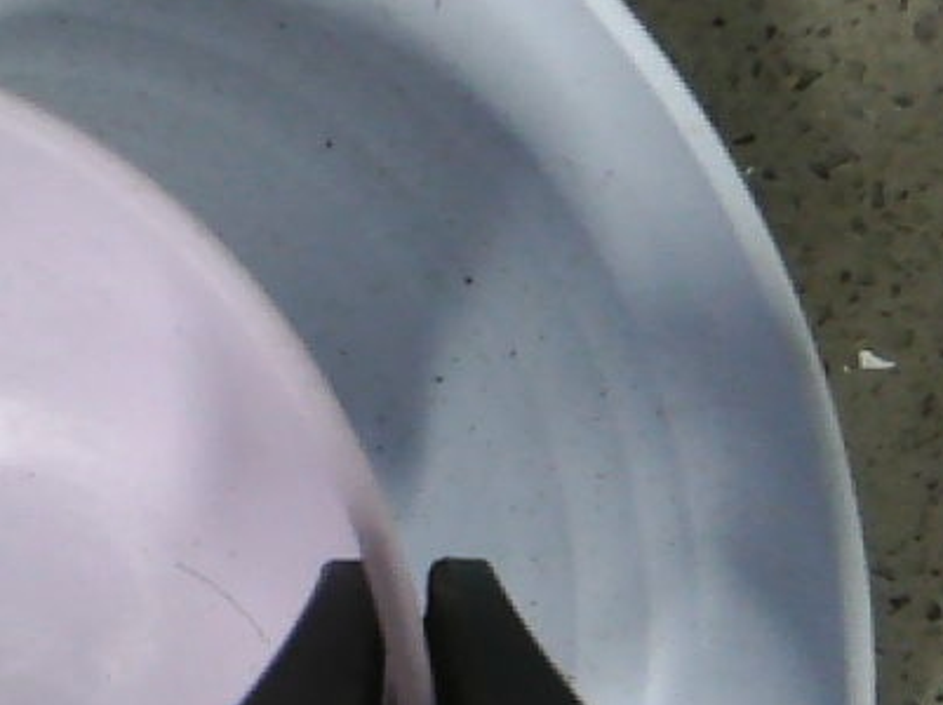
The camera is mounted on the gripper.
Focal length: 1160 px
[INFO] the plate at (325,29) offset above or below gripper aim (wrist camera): up by 5.6 centimeters
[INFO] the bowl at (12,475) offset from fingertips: left by 5.2 centimeters; up by 0.1 centimeters; forward by 3.5 centimeters
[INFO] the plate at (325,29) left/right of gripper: left
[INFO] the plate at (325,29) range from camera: 14.4 centimeters
